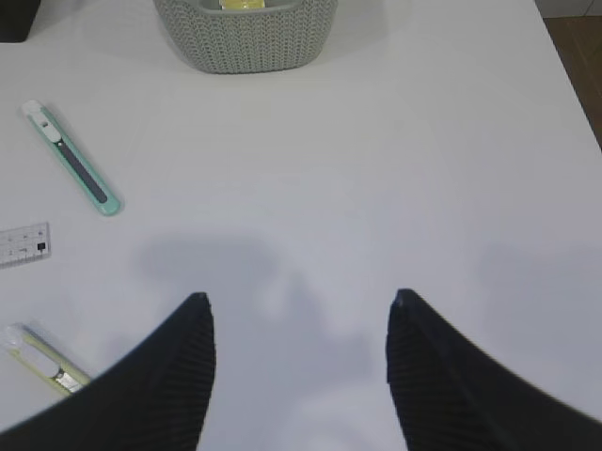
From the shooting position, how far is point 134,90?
0.398 meters

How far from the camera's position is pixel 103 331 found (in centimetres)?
30.5

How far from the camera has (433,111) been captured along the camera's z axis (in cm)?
39.0

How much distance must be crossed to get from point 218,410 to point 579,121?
1.175ft

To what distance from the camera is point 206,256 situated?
32.9cm

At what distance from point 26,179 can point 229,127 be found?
0.524 ft

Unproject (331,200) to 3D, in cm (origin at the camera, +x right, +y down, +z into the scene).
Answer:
(2.2, -0.6, 35.1)

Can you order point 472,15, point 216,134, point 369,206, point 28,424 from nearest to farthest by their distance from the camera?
point 28,424
point 369,206
point 216,134
point 472,15

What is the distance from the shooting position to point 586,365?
297mm

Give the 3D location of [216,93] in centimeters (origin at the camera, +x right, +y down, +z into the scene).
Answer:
(-7.4, -9.9, 39.8)

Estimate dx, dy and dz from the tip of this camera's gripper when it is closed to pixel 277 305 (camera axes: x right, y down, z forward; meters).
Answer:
(-0.016, 0.041, 0.192)

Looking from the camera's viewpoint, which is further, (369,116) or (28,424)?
(369,116)

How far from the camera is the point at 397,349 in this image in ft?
0.357

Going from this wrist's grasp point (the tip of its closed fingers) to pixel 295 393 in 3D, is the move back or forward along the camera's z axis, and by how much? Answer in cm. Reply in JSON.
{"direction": "forward", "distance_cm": 16.7}

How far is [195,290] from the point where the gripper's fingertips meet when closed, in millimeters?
212

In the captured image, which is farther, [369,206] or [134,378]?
[369,206]

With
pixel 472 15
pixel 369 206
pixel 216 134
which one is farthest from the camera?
pixel 472 15

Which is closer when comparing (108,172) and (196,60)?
(108,172)

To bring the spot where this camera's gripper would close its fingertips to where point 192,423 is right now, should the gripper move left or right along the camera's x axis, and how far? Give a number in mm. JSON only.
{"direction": "left", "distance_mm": 22}

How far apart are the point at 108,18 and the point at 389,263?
1.132ft

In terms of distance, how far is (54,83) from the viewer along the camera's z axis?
401 millimetres

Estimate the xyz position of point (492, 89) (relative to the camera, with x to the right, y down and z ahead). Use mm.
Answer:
(164, -102, 402)

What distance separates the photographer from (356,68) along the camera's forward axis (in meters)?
0.413

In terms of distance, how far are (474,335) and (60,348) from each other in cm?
26.9

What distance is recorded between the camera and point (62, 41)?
1.387ft

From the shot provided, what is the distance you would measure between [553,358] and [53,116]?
41.4 centimetres

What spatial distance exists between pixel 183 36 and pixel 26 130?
0.150 meters
